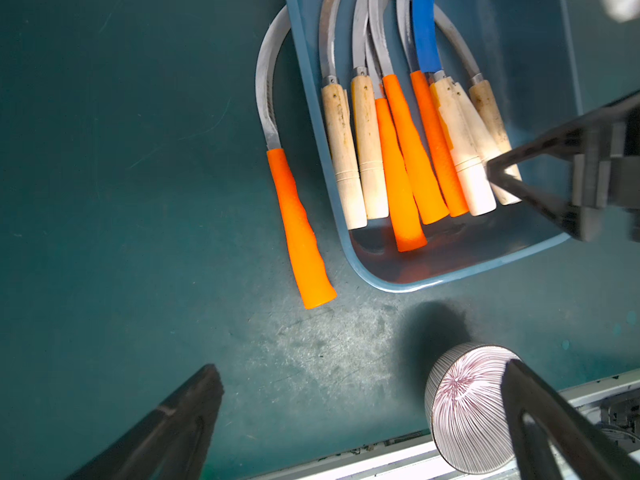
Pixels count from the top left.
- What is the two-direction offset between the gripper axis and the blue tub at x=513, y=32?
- 16.4 cm to the right, then 13.6 cm up
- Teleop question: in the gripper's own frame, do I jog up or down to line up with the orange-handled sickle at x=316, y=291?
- down
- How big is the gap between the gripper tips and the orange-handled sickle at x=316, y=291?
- roughly 16.1 cm
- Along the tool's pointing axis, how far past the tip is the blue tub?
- roughly 26.6 cm
